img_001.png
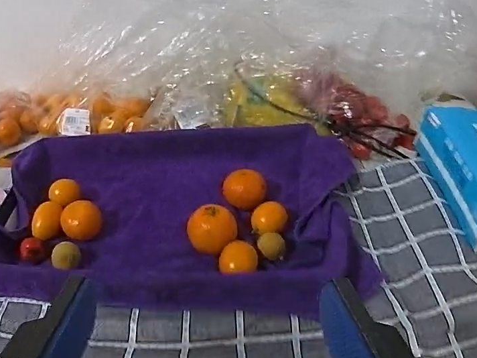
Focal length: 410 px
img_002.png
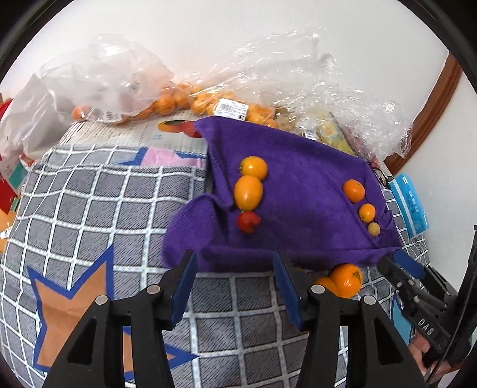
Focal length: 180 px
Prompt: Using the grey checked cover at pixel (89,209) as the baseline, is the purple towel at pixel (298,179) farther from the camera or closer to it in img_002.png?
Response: farther

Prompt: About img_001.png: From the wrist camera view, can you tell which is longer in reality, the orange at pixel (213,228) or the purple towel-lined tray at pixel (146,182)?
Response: the purple towel-lined tray

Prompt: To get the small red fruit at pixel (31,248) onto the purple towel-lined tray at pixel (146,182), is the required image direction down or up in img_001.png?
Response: up

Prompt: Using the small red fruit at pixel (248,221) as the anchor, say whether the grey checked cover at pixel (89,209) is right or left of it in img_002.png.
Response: left

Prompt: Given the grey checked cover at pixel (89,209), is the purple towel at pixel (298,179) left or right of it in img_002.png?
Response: right

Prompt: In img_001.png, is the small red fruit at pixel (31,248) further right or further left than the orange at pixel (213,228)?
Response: left

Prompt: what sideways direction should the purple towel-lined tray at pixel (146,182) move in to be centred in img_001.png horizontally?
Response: right

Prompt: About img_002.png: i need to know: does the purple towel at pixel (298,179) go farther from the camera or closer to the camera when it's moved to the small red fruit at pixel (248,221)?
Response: closer

